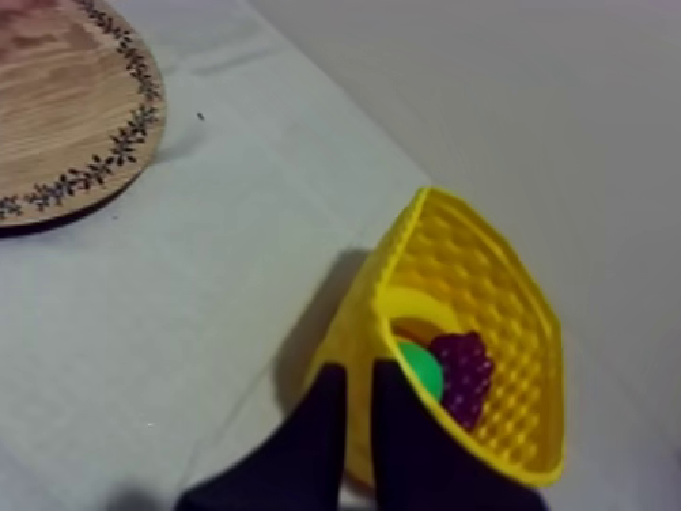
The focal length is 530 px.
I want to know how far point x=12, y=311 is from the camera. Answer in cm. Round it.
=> I'd say 24 centimeters.
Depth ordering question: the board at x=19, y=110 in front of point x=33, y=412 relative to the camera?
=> no
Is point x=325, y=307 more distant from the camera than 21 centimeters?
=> yes
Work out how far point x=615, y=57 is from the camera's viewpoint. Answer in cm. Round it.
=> The depth is 52 centimeters.
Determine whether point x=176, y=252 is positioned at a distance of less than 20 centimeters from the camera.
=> no
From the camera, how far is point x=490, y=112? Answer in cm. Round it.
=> The camera is 59 centimeters from point x=490, y=112.
